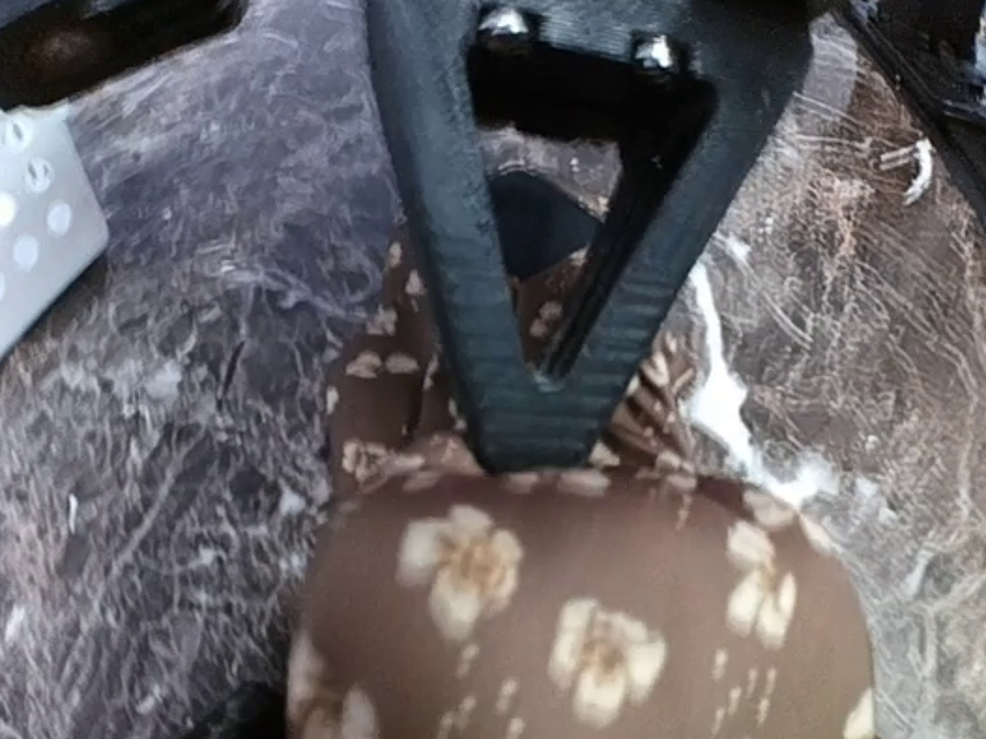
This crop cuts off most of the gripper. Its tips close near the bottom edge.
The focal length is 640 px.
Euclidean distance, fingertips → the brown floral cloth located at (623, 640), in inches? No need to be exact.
It measures 2 in.
